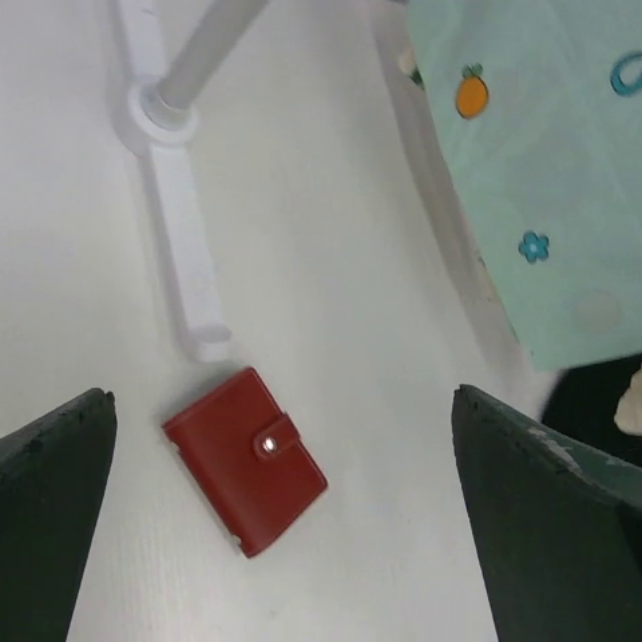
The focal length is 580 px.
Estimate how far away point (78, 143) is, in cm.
40.4
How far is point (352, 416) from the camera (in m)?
0.461
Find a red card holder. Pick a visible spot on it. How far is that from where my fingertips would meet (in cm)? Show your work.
Where the fingertips would meet: pixel (281, 395), depth ≈ 14.9 cm
Red card holder: pixel (249, 462), depth ≈ 38.5 cm
Ahead = object depth - fingertip depth = 38.5 - 14.9 = 23.6 cm
Right of the fingertips ≈ -2.4 cm
Down from the fingertips ≈ 7.4 cm
Distance = √(ahead² + right² + down²) = √(23.6² + (-2.4)² + 7.4²) = 24.8 cm
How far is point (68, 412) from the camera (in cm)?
11.8
